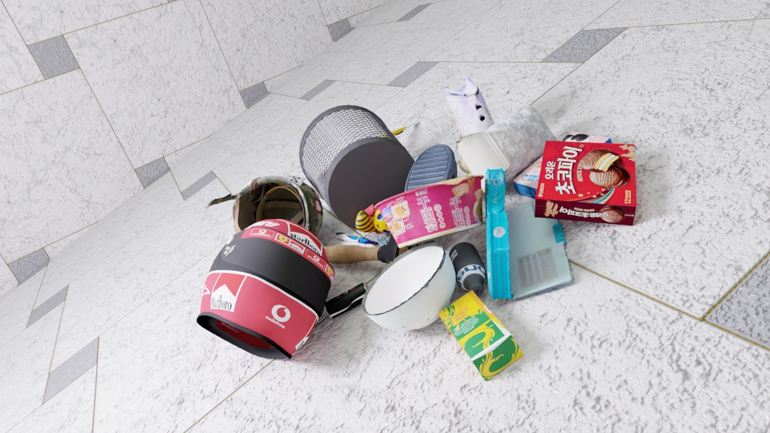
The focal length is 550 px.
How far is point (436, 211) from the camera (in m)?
0.83
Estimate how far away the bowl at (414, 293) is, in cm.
82.7
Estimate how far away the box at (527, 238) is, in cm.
82.8
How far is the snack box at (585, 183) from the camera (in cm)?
83.2
